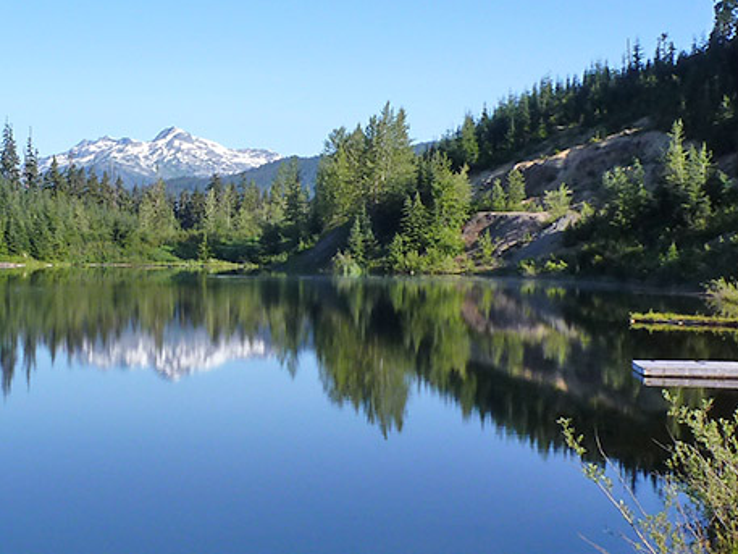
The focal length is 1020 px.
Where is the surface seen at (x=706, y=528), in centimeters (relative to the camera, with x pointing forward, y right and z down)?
(1055, 320, 248)

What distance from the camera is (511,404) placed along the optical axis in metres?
20.7

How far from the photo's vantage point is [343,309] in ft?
156

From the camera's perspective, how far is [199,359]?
28420 millimetres

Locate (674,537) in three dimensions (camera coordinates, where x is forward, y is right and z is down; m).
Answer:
(9.08, 2.51, 2.21)

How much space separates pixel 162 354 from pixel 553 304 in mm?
23186

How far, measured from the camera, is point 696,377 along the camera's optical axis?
2213cm

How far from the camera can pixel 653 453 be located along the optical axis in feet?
52.4

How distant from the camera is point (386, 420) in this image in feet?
62.3

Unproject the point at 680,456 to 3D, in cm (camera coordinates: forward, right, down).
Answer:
(1189, 332, 200)

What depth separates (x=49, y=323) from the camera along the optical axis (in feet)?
120

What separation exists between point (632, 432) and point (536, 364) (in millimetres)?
9012

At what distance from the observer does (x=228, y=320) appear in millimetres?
41473

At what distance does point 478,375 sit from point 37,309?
25643 millimetres

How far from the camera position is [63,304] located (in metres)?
47.8
